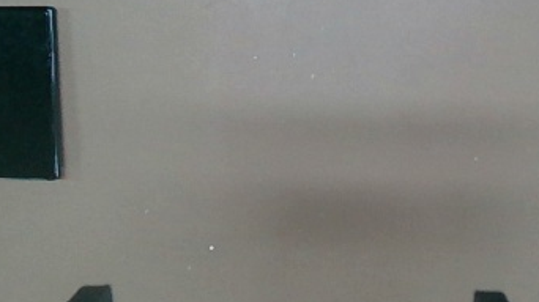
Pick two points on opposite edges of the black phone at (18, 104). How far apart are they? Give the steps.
Physical size ≈ 15.5 cm
Endpoints: (14, 7), (22, 178)
Size in the image = √((22 - 14)² + (178 - 7)²) = 171 px
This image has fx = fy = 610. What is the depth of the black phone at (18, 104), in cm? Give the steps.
Depth = focal length · physical size / size in the image = 610 · 15.5 / 171 = 55.3 cm
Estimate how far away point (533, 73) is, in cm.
53.7
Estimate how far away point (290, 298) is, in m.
0.567
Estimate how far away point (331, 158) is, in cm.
55.1
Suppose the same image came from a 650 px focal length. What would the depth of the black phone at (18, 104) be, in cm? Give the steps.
Depth = focal length · physical size / size in the image = 650 · 15.5 / 171 = 58.9 cm
